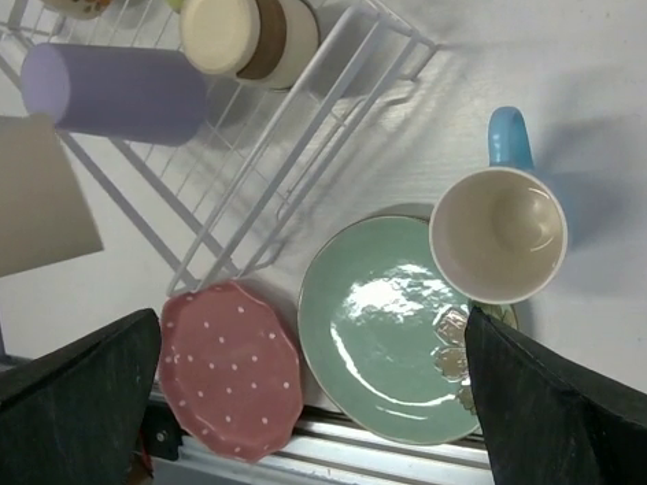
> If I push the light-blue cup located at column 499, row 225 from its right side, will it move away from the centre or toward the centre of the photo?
Toward the centre
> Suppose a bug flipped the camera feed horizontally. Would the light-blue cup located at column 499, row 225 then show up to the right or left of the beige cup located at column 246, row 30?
Left
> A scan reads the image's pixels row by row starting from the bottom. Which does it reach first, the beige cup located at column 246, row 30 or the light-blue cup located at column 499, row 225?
The light-blue cup
